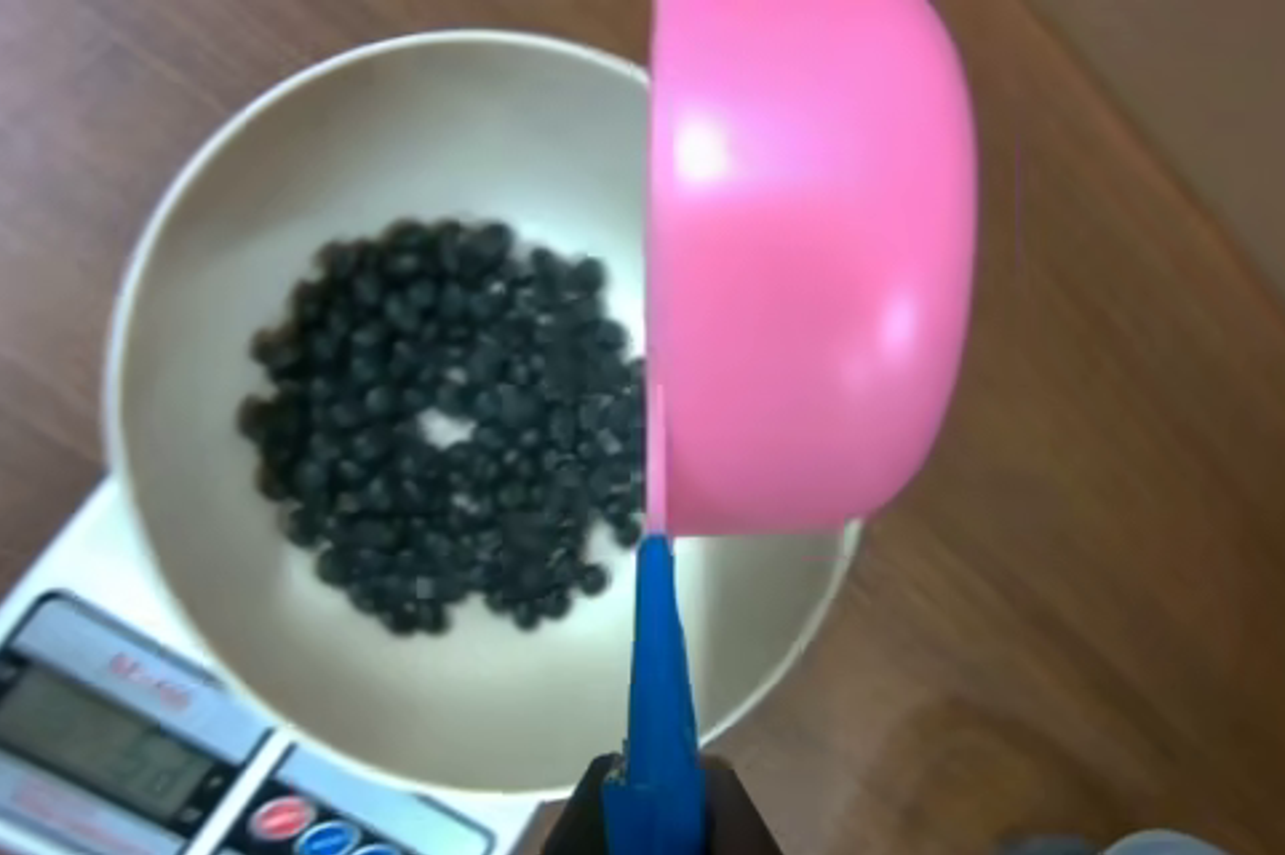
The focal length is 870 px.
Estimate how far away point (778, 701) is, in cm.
32.5
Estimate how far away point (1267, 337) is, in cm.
44.7
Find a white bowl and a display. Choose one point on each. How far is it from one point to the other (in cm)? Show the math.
White bowl: pixel (487, 124), depth ≈ 20.7 cm
Display: pixel (52, 722), depth ≈ 22.0 cm
Difference in the image plane ≈ 18.7 cm
Depth difference = 22.0 - 20.7 = 1.3 cm
Distance = sqrt(difference in the image plane^2 + depth difference^2) = sqrt(18.7^2 + 1.3^2) = 18.7 cm
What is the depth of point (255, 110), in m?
0.168
